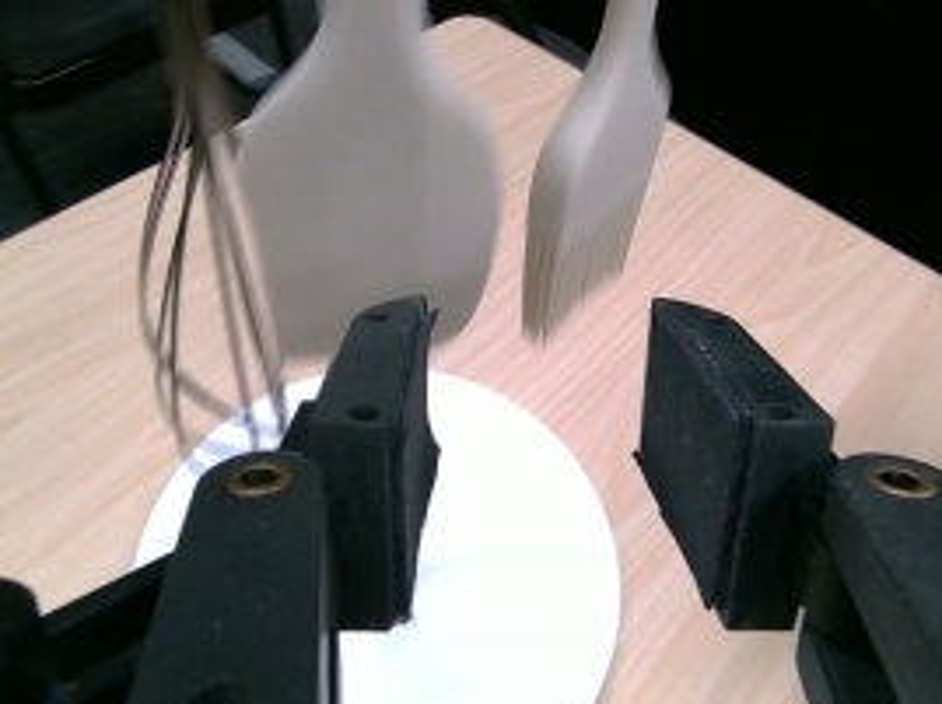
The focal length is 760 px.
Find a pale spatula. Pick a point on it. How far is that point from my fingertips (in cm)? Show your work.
Where the fingertips would meet: at (557, 378), depth ~ 11.2 cm
Pale spatula: at (369, 155), depth ~ 11.9 cm
Ahead = object depth - fingertip depth = 11.9 - 11.2 = 0.7 cm
Right of the fingertips ~ -2.9 cm
Down from the fingertips ~ -3.5 cm
Total distance = sqrt(ahead**2 + right**2 + down**2) = sqrt(0.7**2 + (-2.9)**2 + (-3.5)**2) = 4.6 cm
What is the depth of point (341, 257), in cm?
13.5
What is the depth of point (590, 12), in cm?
149.6
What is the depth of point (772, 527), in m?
0.083
